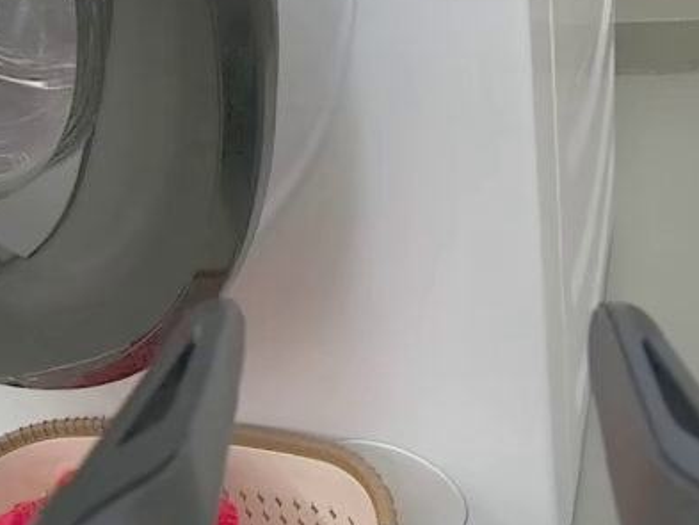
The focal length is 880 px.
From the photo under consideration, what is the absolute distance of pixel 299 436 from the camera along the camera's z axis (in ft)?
1.677

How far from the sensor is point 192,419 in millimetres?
83

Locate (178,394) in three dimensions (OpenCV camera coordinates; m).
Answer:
(-0.017, 0.012, 0.087)

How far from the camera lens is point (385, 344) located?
0.444m

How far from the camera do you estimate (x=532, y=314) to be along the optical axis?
0.402 meters

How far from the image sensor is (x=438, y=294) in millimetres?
413

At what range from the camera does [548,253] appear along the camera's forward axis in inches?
15.43

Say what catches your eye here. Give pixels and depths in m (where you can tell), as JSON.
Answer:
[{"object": "washing machine door", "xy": [176, 80]}, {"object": "white washing machine", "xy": [425, 134], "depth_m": 0.361}]

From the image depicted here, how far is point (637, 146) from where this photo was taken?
91.6 centimetres

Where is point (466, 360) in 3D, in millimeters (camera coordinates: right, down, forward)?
(57, 47, 434)

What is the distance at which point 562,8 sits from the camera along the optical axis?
0.367 m
